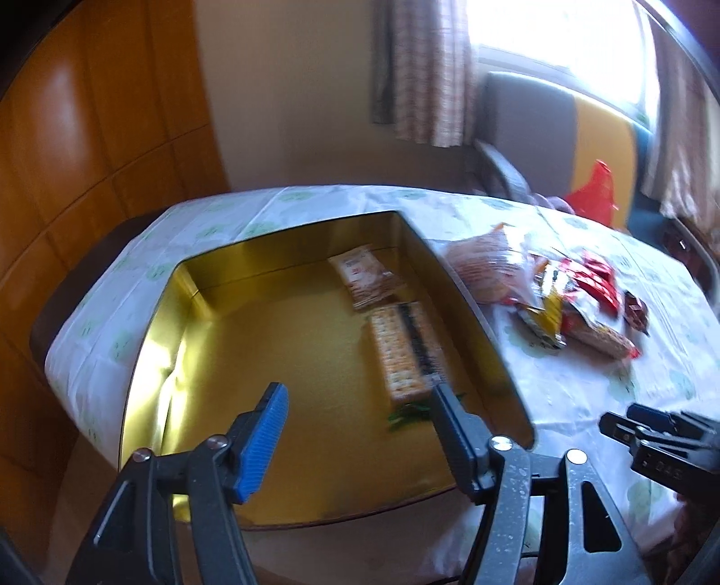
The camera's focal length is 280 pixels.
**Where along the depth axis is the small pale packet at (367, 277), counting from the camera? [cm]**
28.2 cm, roughly.

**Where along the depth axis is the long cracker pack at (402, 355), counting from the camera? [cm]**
20.9 cm, roughly.

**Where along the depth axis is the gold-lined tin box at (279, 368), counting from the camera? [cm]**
23.4 cm, roughly.

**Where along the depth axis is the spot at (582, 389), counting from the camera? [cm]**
18.8 cm, roughly.

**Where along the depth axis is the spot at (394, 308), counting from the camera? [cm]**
24.0 cm, roughly.

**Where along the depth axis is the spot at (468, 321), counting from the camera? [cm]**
19.7 cm, roughly.

